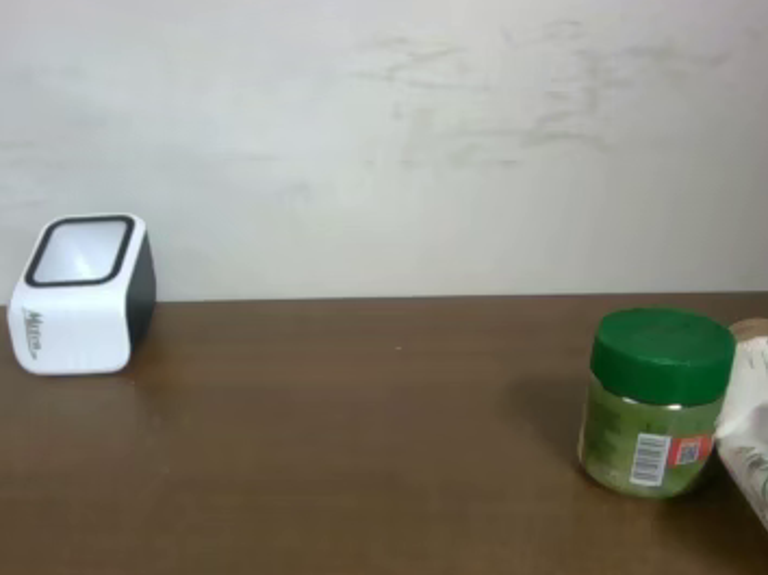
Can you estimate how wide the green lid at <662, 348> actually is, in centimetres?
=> 6.1
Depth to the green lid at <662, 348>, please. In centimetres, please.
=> 33.5
